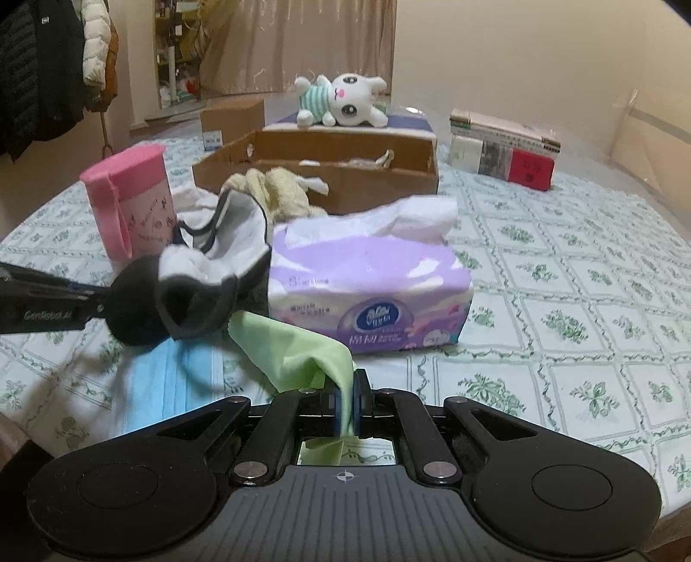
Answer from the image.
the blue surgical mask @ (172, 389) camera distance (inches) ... 8.1
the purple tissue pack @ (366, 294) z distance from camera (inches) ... 7.7
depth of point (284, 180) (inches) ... 11.5
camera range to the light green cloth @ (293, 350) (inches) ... 5.8
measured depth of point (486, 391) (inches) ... 8.2
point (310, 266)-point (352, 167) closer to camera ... point (310, 266)
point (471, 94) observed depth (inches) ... 45.9
